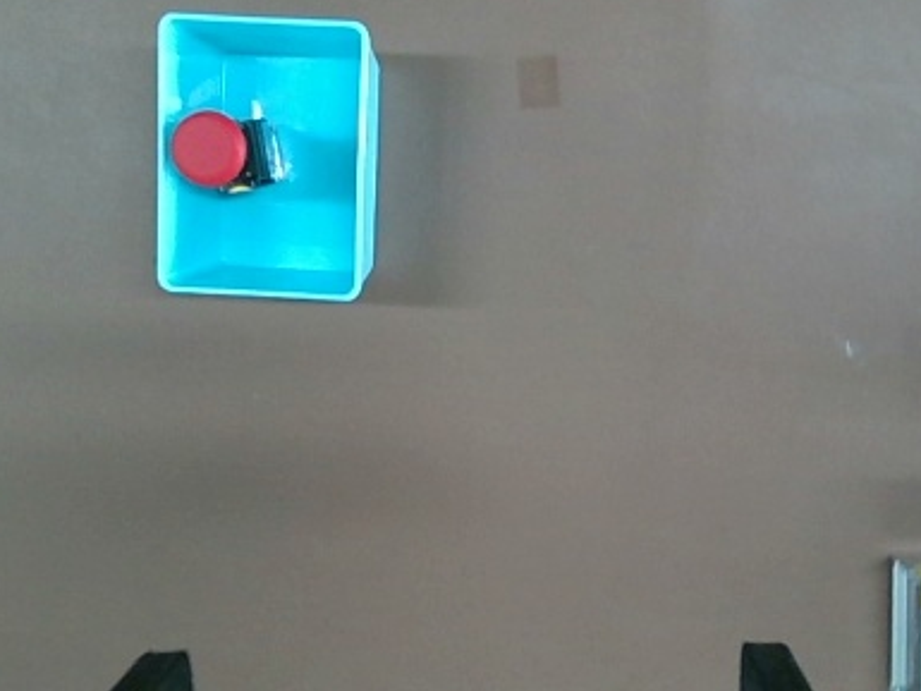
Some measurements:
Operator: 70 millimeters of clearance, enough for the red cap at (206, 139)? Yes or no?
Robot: yes
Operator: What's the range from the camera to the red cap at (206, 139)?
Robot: The picture puts the red cap at (206, 139) at a depth of 470 millimeters.
